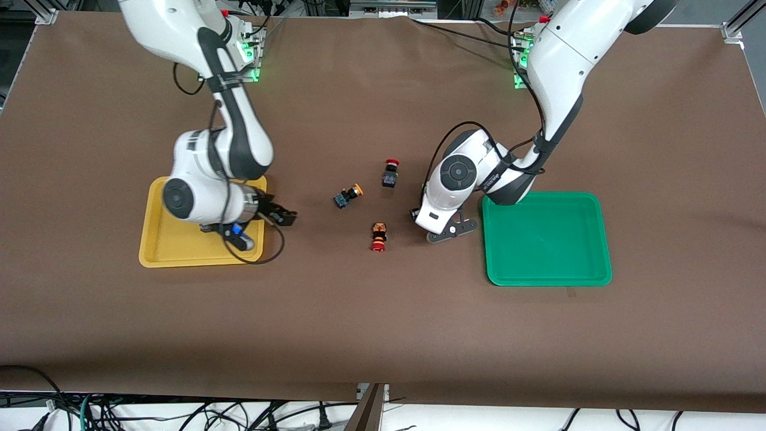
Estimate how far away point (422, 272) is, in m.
1.057
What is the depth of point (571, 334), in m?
1.003
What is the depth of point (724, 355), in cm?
99.1
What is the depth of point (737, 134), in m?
1.196
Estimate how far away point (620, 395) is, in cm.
95.9
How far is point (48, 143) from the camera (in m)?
1.182
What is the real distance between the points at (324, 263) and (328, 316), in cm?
14.0
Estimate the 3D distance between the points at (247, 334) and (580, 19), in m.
0.986
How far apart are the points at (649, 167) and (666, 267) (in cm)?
29.7
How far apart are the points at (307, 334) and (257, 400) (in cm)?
19.3
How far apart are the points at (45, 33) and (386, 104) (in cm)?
117.9
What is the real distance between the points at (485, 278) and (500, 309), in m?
0.088
